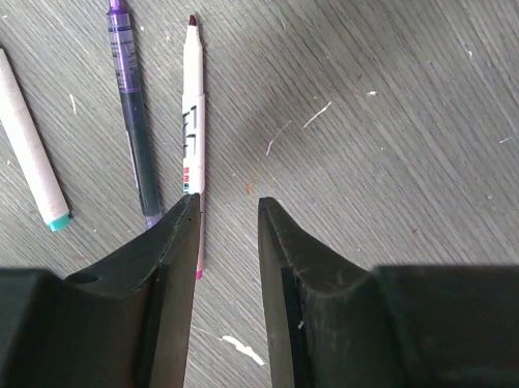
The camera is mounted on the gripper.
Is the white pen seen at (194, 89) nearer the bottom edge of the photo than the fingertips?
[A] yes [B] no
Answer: B
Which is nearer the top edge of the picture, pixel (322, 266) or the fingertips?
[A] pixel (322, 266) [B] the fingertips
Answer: B
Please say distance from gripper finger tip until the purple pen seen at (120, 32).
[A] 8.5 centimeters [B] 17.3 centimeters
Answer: A
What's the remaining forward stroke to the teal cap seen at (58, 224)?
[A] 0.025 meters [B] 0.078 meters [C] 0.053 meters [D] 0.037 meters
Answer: A
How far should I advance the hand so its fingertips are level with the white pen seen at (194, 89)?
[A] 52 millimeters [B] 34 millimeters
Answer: A
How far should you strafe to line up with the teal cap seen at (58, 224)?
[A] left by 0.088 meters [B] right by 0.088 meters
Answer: A
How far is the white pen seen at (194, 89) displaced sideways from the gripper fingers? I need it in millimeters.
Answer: Left by 15 millimeters
